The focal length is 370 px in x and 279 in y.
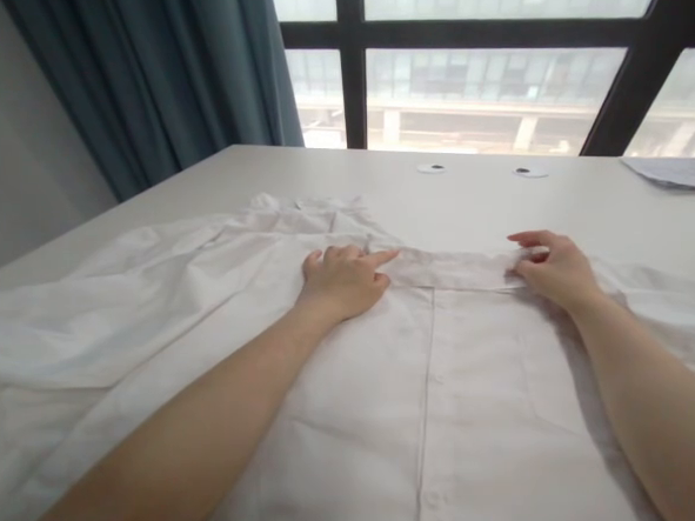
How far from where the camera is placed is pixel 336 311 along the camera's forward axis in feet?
1.055

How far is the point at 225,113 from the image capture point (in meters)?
1.174

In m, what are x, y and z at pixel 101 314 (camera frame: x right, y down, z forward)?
(-0.221, 0.067, 0.342)

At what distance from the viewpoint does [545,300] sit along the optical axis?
36.8 cm

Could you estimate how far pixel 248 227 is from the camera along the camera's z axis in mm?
513

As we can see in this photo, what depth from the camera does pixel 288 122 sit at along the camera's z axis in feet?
3.836

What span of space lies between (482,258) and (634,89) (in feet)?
3.491

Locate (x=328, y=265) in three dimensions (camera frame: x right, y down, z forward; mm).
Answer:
(-19, 10, 392)

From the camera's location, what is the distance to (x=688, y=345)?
0.286m

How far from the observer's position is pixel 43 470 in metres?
0.214

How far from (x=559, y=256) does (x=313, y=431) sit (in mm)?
313

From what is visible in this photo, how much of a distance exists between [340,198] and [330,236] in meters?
0.185

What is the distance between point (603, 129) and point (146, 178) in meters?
1.434

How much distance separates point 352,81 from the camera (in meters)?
1.213

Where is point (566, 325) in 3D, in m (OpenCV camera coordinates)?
(0.216, 0.085, 0.341)

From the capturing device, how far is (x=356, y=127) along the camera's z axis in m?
1.293
